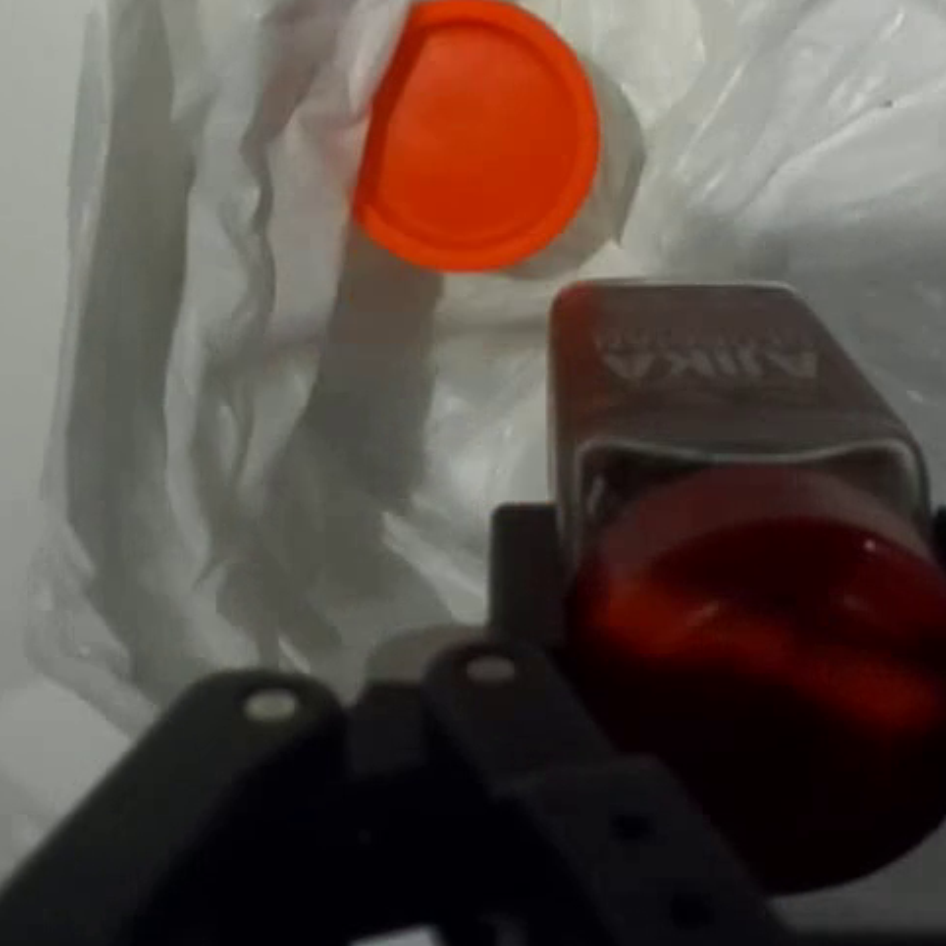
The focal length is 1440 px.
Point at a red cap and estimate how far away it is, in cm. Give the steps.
Location: (477, 157)
Edges: (454, 269), (515, 7)
Span in pixels = √((515 - 454)² + (269 - 7)²) = 269 px
True span ≈ 4.9 cm
Distance from the camera = focal length × true span / span in pixels = 1440 × 4.9 / 269 = 26.2 cm
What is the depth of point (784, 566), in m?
0.143
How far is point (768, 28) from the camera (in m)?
0.304
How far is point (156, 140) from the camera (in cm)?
22.9
